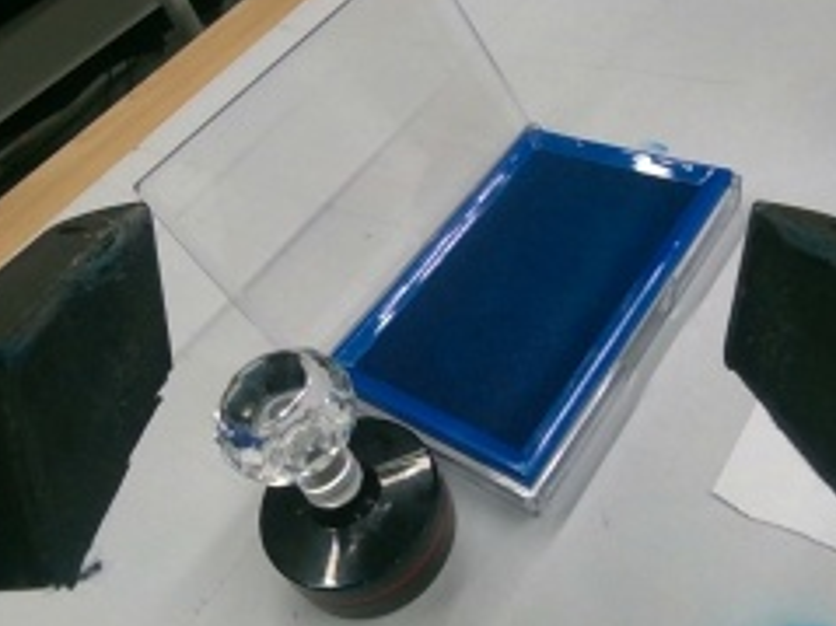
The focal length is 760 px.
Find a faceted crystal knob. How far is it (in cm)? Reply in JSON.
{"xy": [288, 414], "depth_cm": 17.1}
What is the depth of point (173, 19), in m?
1.737
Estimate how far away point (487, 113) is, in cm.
30.6
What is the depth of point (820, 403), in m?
0.089
